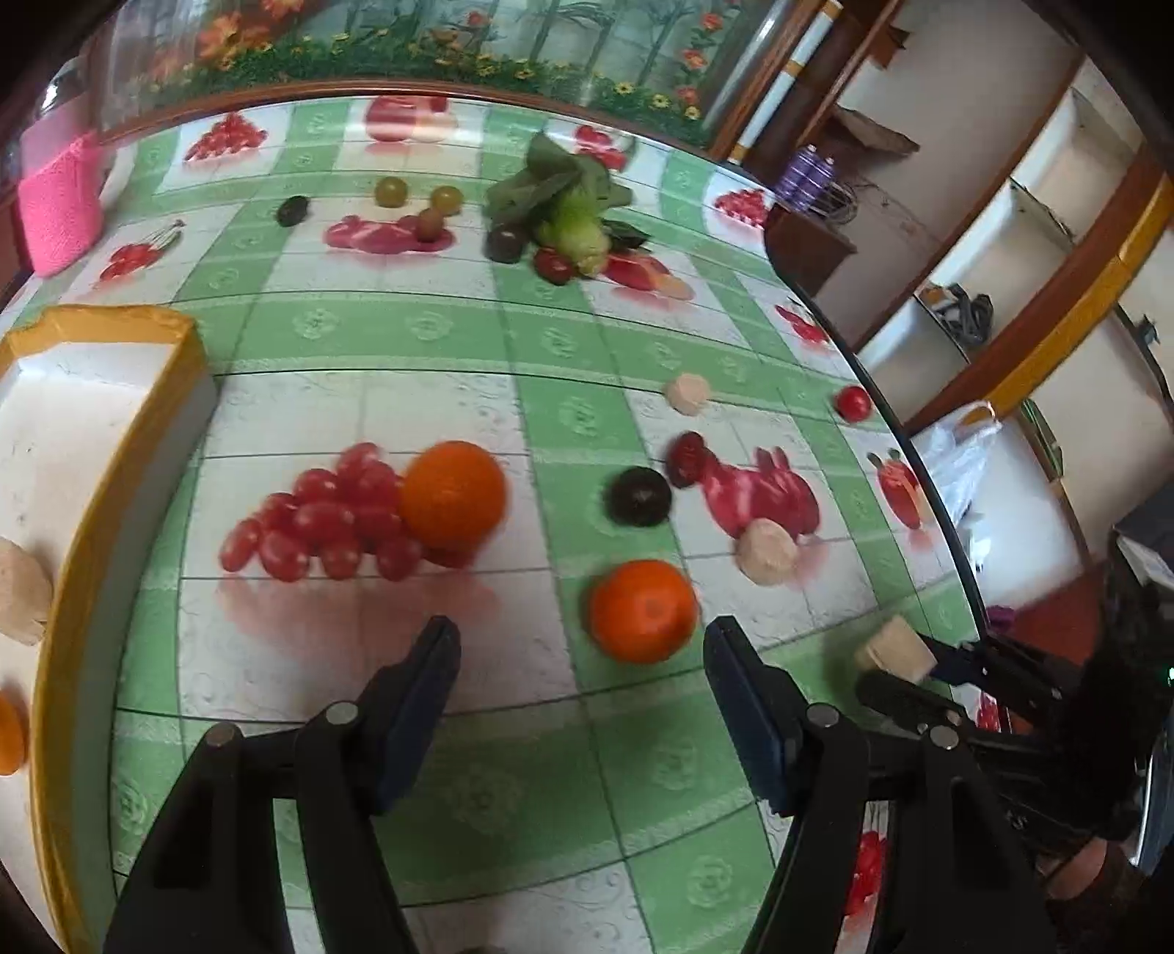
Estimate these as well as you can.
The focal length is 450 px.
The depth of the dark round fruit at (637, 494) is 168 mm.
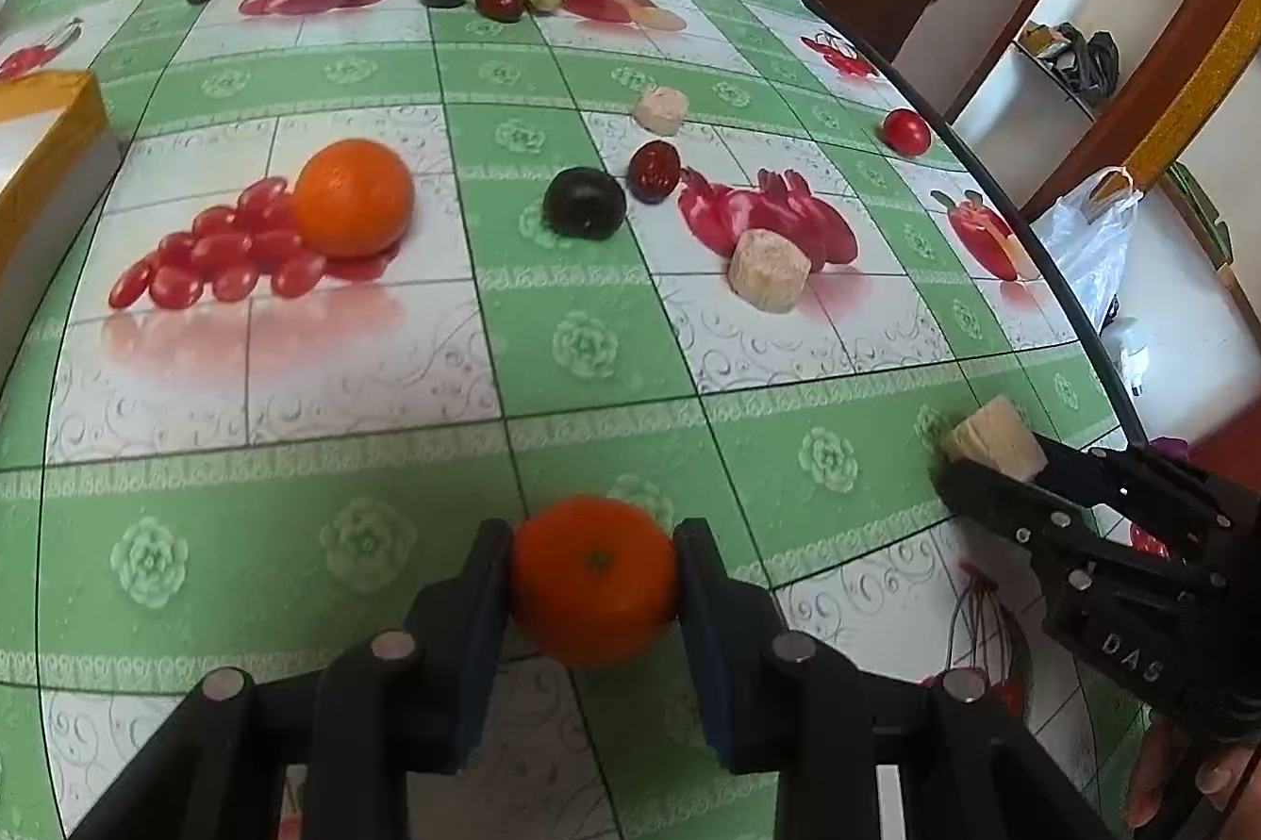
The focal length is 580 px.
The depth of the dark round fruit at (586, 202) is 175 mm.
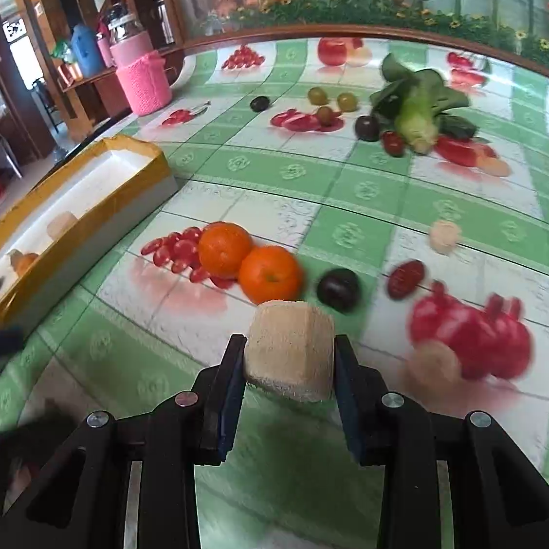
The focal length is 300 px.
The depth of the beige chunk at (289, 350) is 101 mm.
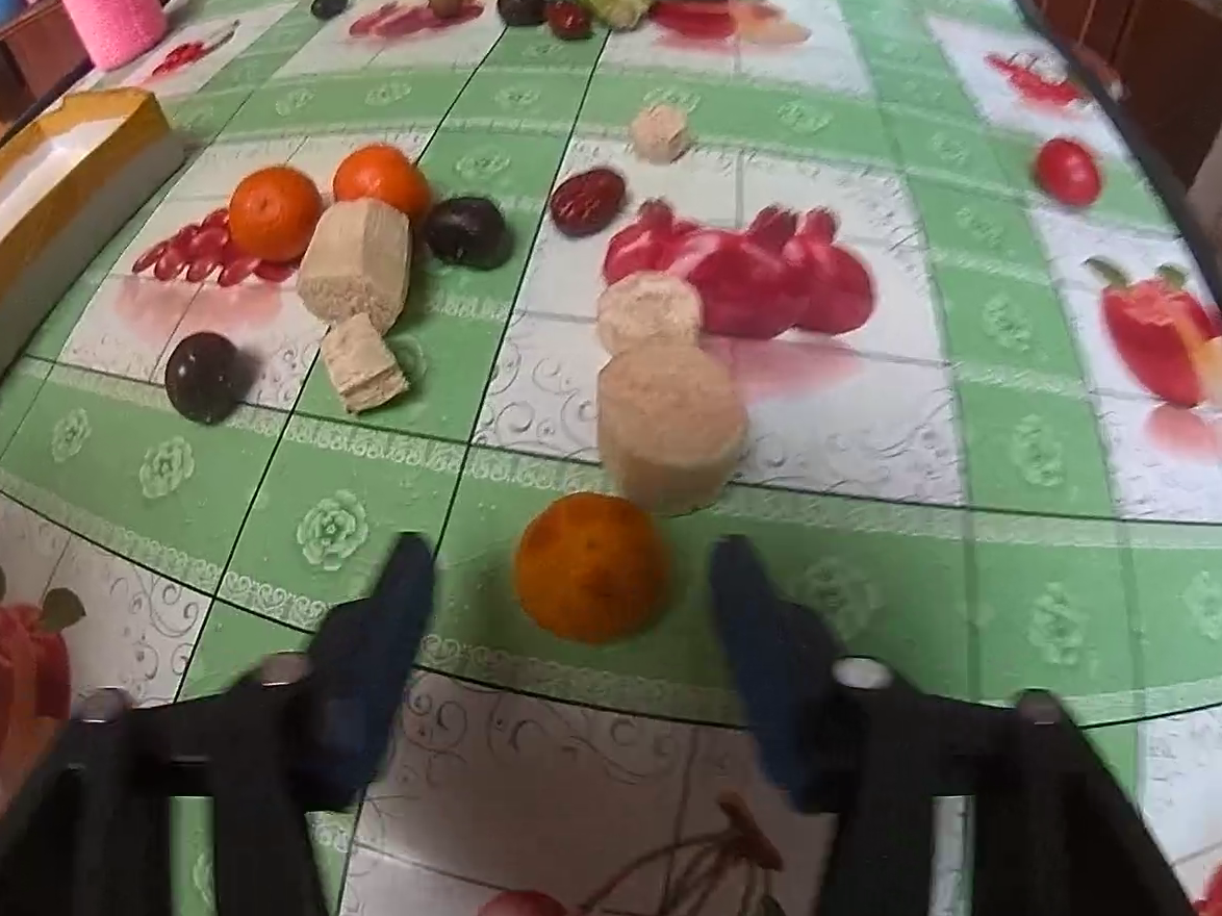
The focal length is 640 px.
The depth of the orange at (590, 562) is 119 mm.
